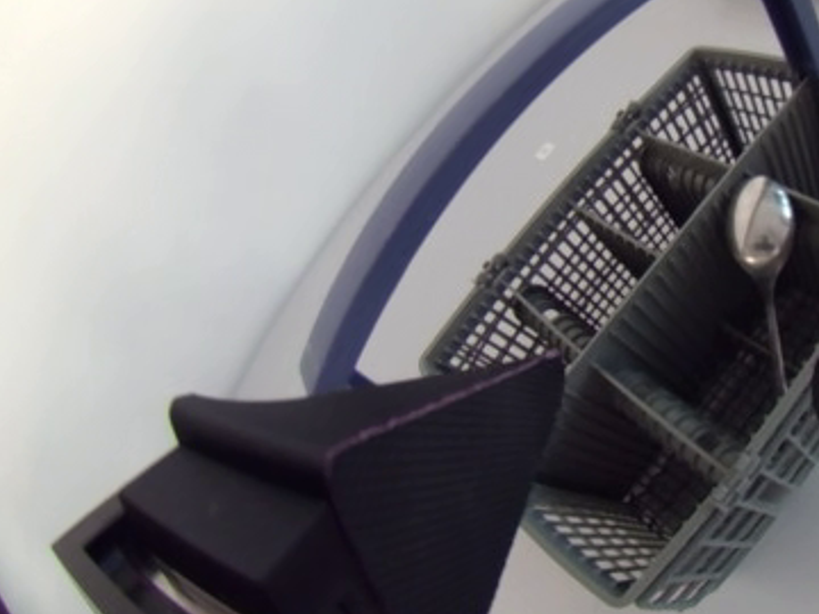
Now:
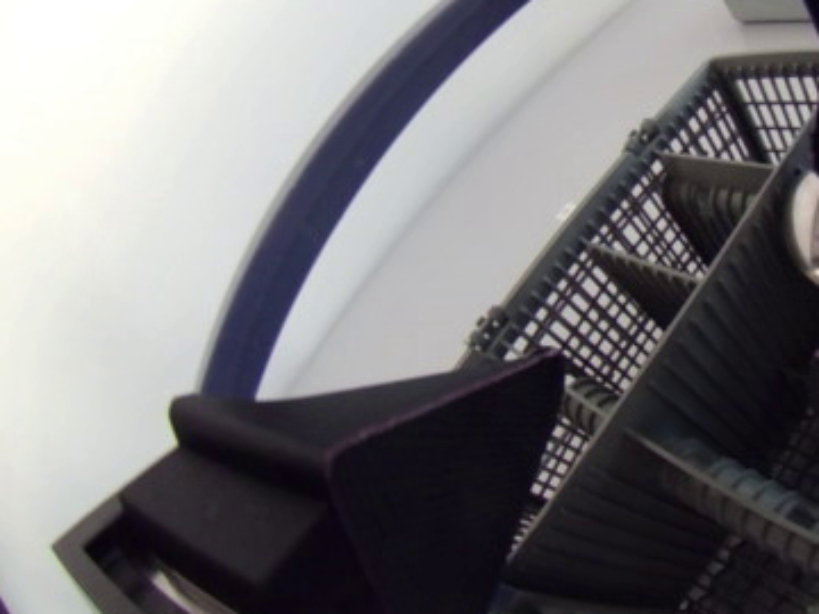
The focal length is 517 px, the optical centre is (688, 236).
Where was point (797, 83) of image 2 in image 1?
[765, 81]
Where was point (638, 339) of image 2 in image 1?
[609, 279]
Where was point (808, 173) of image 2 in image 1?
[754, 178]
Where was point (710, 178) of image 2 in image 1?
[680, 160]
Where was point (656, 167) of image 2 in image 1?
[636, 142]
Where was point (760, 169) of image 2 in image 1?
[720, 165]
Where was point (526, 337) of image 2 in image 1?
[521, 278]
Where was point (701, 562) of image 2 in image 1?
[643, 465]
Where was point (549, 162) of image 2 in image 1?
[537, 101]
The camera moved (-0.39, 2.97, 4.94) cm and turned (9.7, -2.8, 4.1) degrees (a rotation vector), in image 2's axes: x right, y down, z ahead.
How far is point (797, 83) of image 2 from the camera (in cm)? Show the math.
Same point in image 1: (765, 81)
Lens distortion: small
Without the rotation = (765, 81) rotated by (-9.7, 2.8, -4.1) degrees = (780, 166)
Disparity in y = 166 − 83 = 83 px
Pixels from centre = 166 − 236 = -70 px
Depth = (focal length × move down − pixels from centre × move ahead) / disparity = (517 × 2.97 − (-70) × 4.94) / 83 = (1535.49 − (-345.8)) / 83 = 1881.29 / 83 = 22.7 cm
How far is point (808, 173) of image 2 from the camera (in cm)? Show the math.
Same point in image 1: (754, 178)
Lens distortion: small
Without the rotation = (754, 178) rotated by (-9.7, 2.8, -4.1) degrees = (778, 260)
Disparity in y = 260 − 173 = 87 px
Pixels from centre = 260 − 236 = 24 px
Depth = (focal length × move down − pixels from centre × move ahead) / disparity = (517 × 2.97 − 24 × 4.94) / 87 = (1535.49 − 118.56) / 87 = 1416.93 / 87 = 16.3 cm
